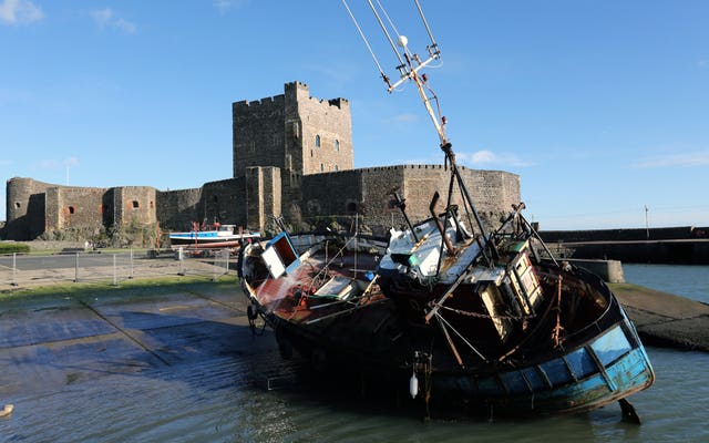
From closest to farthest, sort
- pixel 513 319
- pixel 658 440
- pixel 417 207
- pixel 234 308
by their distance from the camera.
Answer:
pixel 658 440
pixel 513 319
pixel 234 308
pixel 417 207

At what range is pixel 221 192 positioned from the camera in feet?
168

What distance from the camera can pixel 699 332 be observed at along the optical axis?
1212 cm

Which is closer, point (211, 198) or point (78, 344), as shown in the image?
point (78, 344)

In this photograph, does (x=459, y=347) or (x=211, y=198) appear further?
(x=211, y=198)

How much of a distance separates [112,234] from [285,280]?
46436 millimetres

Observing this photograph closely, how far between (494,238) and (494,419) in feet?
10.7

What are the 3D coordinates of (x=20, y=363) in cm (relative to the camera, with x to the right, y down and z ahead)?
(-714, 304, 1042)

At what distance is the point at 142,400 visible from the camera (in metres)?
8.66

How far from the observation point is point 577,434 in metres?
7.26

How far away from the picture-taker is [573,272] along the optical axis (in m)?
9.56

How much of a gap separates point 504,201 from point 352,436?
43530 millimetres

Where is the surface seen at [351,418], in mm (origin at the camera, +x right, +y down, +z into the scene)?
(-45, 3226, 7996)

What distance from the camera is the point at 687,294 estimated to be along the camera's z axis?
2131cm

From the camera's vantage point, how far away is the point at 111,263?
2780cm

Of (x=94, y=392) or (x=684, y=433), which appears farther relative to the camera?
(x=94, y=392)

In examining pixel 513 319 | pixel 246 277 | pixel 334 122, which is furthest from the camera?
pixel 334 122

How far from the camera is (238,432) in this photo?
7.55m

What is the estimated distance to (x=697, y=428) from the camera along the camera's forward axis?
7352mm

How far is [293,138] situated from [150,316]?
38.6 meters

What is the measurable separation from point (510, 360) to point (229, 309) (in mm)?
11254

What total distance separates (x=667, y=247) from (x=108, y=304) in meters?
41.0

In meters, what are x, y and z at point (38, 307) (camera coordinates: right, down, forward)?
(-10.36, 2.81, 15.97)
